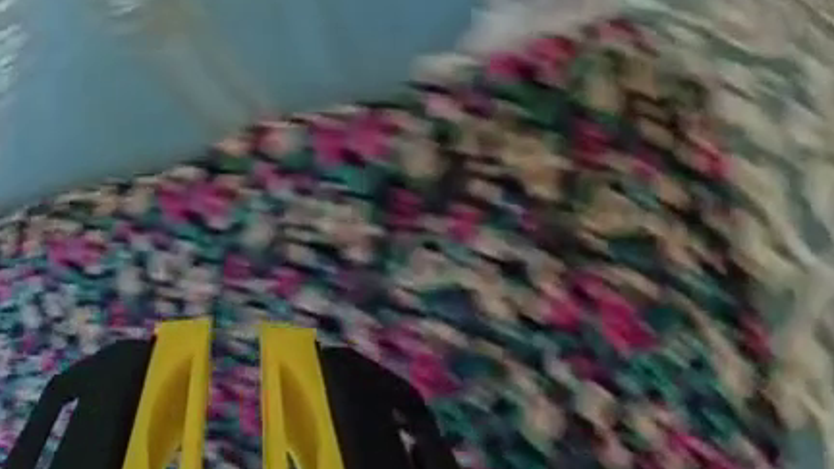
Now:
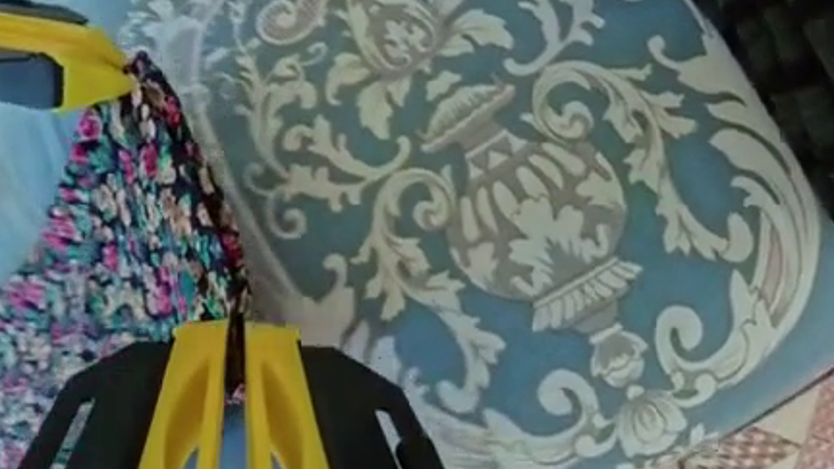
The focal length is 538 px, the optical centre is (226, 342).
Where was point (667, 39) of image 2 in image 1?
out of view
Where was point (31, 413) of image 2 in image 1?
hidden
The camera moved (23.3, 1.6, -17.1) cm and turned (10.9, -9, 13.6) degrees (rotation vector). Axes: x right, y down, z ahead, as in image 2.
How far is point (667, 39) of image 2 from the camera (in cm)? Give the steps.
Same point in image 1: out of view, so can't triangulate
Depth: about 20.2 cm
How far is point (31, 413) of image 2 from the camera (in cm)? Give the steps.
Same point in image 1: hidden, so can't triangulate
Depth: about 50.4 cm
